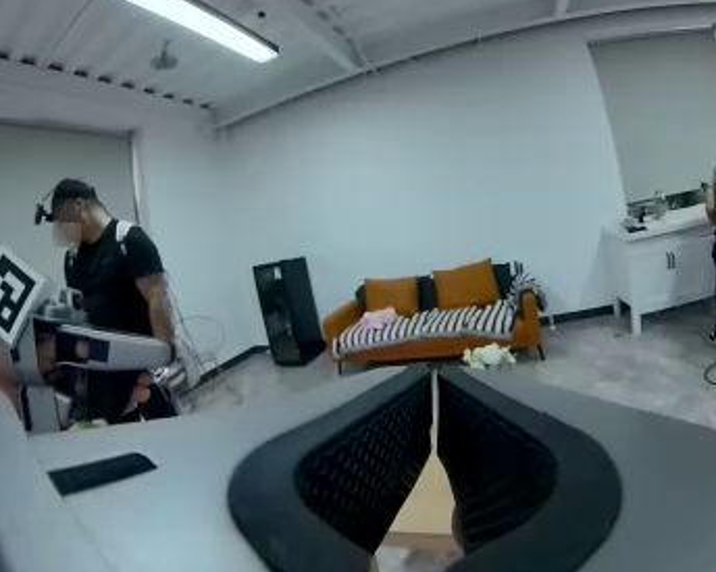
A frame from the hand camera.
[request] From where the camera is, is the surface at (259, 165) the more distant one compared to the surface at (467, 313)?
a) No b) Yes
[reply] b
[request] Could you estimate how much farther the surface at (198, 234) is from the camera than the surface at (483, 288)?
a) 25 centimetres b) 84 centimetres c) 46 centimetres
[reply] b
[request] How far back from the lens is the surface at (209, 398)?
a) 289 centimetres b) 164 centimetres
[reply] a
